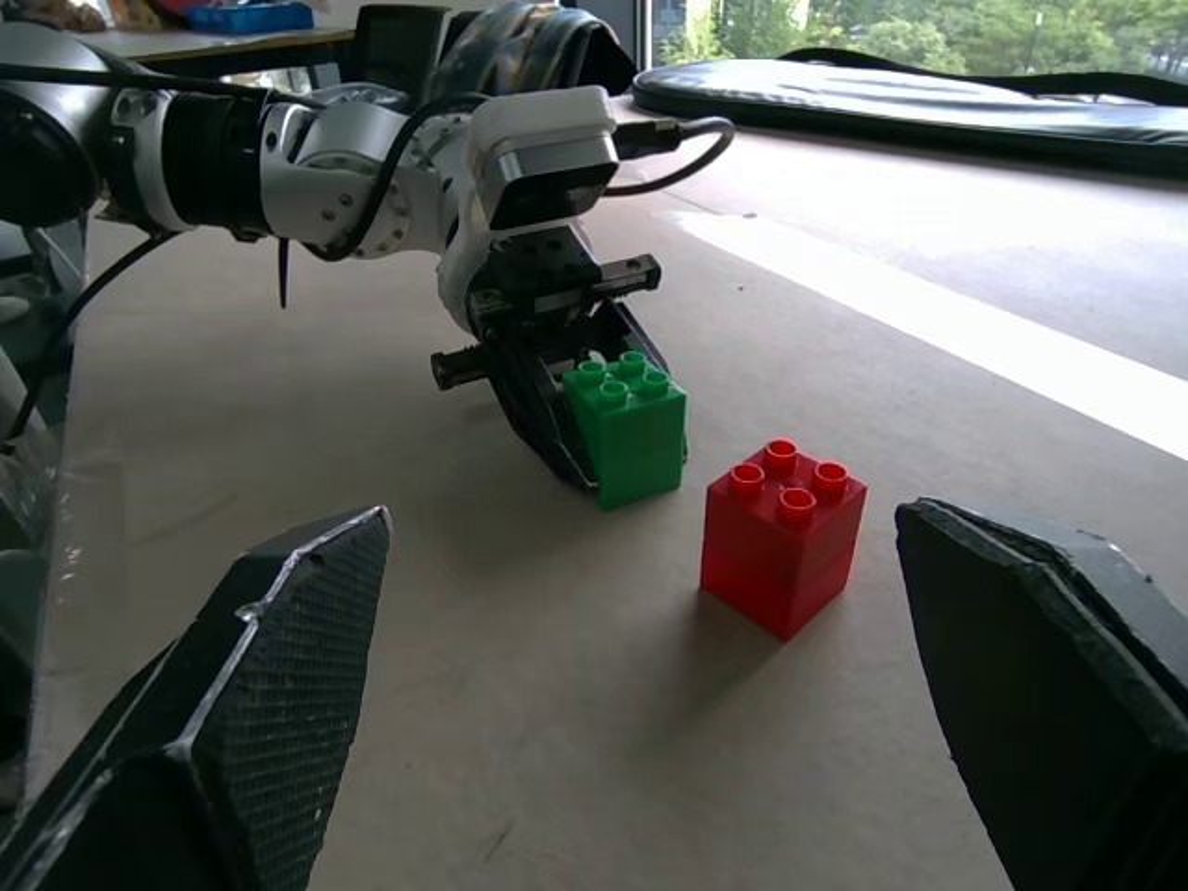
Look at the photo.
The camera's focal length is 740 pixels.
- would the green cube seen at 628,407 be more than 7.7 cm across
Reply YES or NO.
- NO
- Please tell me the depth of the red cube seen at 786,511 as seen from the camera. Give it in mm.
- Depth: 183 mm.
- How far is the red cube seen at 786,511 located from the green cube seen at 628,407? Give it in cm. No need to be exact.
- Best guess: 7 cm.
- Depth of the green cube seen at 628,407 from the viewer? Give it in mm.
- Looks like 230 mm.
